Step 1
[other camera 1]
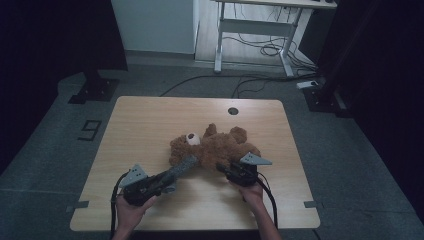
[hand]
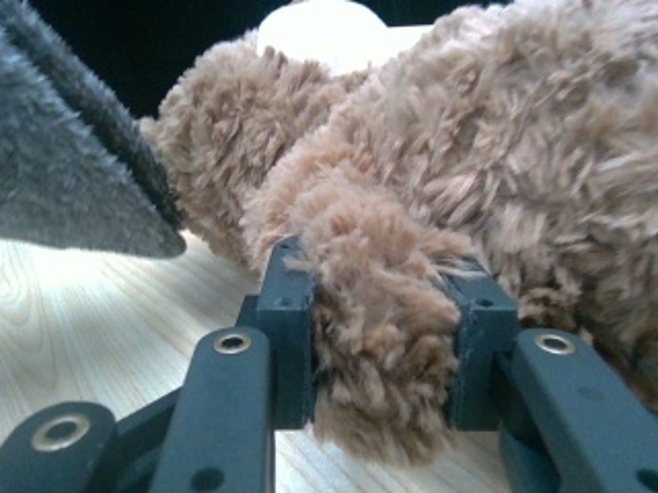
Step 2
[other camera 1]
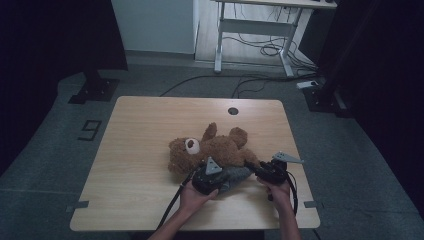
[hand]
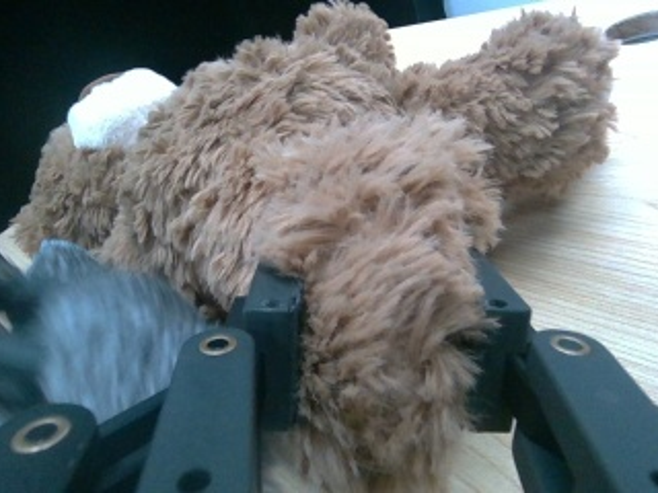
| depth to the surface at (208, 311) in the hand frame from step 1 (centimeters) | 23.4 |
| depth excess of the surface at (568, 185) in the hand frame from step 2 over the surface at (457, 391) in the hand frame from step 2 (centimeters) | 13.8 |
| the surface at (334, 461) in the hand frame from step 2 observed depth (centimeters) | 7.9 |
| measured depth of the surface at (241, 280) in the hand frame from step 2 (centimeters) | 9.6 |
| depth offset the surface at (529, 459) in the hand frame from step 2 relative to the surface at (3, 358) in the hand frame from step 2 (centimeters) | -5.8 |
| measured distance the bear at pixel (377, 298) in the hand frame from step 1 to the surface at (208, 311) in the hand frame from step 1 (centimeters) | 17.0 |
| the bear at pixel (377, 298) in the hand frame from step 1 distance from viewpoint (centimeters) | 8.1 |
